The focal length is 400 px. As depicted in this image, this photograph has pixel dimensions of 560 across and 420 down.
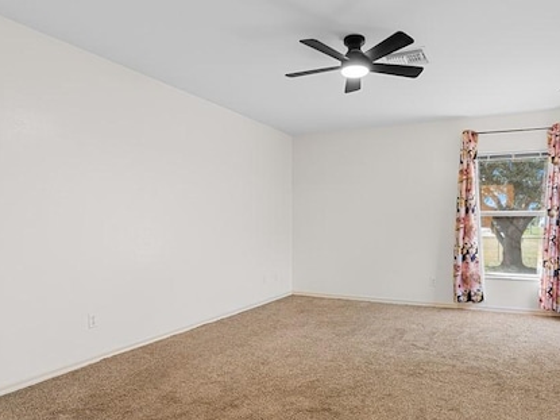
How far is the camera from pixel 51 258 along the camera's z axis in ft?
10.3

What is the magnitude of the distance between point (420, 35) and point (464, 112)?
7.51ft

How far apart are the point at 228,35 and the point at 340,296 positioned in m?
3.96

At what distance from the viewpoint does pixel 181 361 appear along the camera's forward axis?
3317 mm

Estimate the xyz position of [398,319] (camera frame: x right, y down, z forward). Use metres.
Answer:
(1.38, 1.27, 4.44)

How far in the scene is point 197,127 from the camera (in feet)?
14.8

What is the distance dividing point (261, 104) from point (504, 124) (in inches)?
119

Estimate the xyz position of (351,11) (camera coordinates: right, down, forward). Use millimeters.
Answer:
(459, -1237, 2550)

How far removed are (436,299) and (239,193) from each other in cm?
293

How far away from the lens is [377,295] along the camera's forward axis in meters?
5.52

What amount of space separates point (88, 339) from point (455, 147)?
458 centimetres

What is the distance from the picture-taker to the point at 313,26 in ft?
9.12

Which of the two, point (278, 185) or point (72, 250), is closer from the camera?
point (72, 250)

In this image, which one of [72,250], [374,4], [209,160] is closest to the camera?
[374,4]

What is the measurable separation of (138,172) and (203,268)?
50.2 inches

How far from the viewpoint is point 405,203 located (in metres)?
5.37

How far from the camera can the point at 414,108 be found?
182 inches

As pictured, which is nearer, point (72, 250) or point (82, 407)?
point (82, 407)

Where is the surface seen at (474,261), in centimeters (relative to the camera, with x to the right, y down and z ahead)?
(246, 65, 477)

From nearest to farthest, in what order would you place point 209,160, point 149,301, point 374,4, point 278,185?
point 374,4 < point 149,301 < point 209,160 < point 278,185

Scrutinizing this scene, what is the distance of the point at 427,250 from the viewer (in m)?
5.19

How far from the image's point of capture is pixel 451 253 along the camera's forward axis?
5.03 metres
